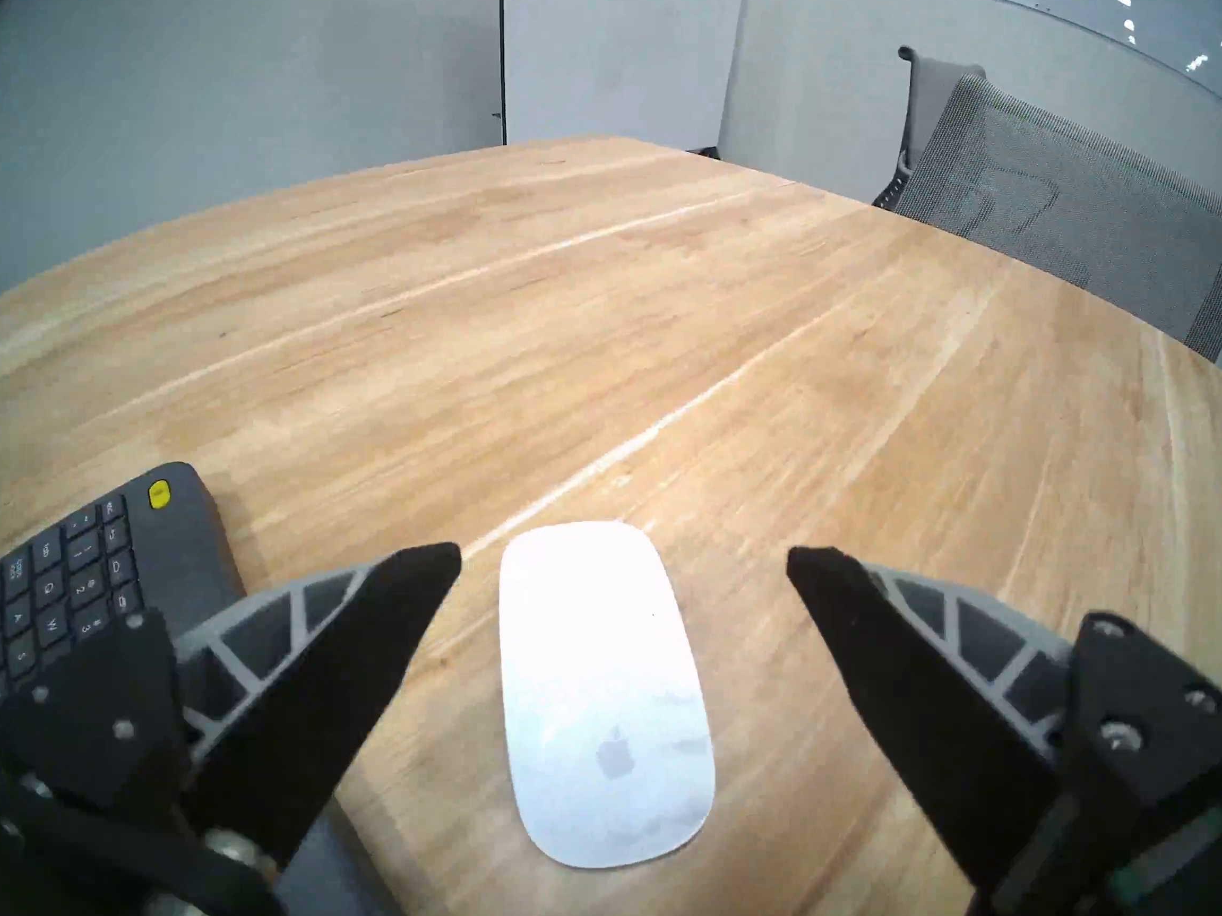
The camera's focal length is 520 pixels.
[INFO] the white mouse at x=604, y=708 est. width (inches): 2.2
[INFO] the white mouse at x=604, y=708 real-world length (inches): 4.3
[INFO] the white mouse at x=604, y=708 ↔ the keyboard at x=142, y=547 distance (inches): 6.7
